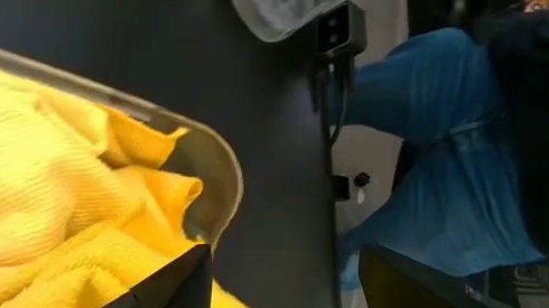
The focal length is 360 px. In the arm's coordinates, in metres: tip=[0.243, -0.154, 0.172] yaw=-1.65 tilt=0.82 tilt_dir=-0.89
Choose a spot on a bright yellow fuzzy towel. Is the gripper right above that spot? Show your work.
Bright yellow fuzzy towel: at (38, 208)
Going straight down, the gripper lands at: (110, 268)
Offset right in the picture ≈ -0.058 m
Offset up in the picture ≈ 0.022 m
Picture right, in the arm's axes = (cos(yaw), sin(yaw)) = (cos(-1.65), sin(-1.65)) = (-0.079, -0.997)
Picture up, in the arm's axes = (-sin(yaw), cos(yaw)) = (0.997, -0.079)
Move = offset right * picture right + offset up * picture up = -0.058 * (-0.079, -0.997) + 0.022 * (0.997, -0.079) = (0.027, 0.056) m
Target = tip + move = (0.243, -0.154) + (0.027, 0.056) = (0.270, -0.098) m
Distance to move = sqrt(0.027^2 + 0.056^2) = 0.062 m
Lined up (within 0.02 m)? 0.062 >= 0.02, so no
